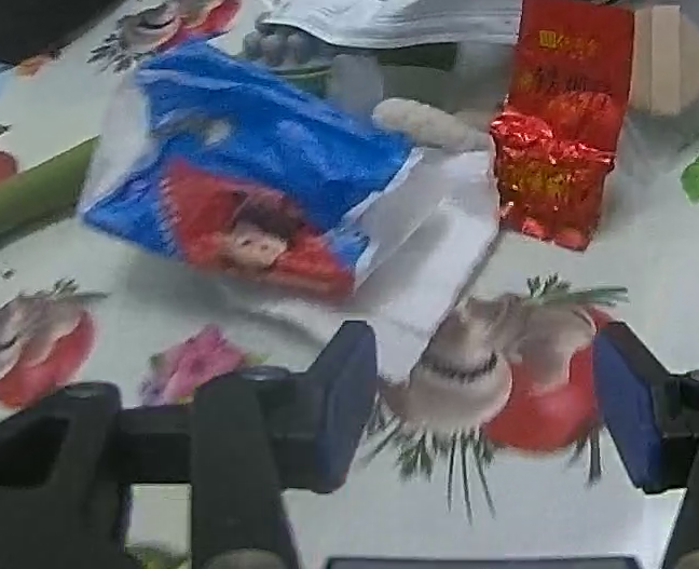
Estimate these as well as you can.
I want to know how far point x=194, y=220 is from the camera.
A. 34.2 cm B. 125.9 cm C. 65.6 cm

A

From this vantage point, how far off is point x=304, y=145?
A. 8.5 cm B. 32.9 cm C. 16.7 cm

B

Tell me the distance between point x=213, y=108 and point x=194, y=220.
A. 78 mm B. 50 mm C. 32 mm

B

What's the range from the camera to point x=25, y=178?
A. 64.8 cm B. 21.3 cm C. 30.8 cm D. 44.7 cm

D

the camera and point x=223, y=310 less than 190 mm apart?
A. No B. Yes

A

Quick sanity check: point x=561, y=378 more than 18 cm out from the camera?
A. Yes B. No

A

